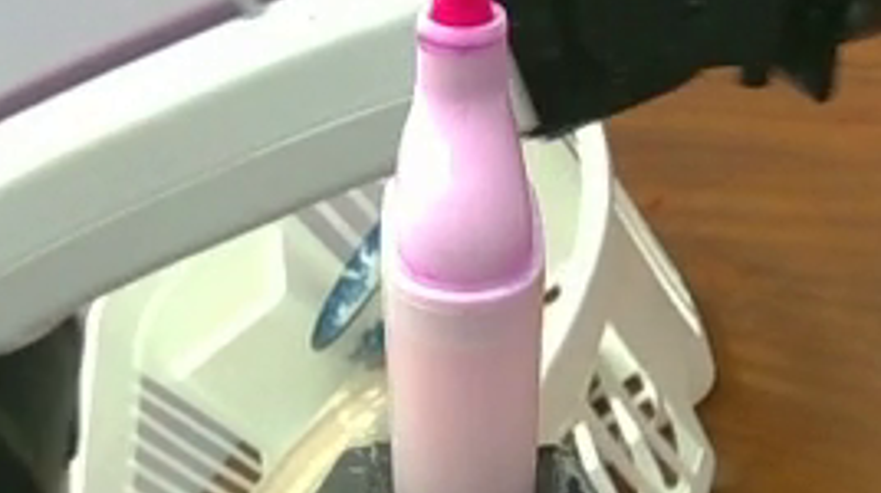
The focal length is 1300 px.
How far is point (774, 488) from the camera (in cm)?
59.4
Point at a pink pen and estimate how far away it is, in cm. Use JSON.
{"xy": [458, 211], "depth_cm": 10.4}
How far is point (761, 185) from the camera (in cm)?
73.1
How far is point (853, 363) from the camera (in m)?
0.611
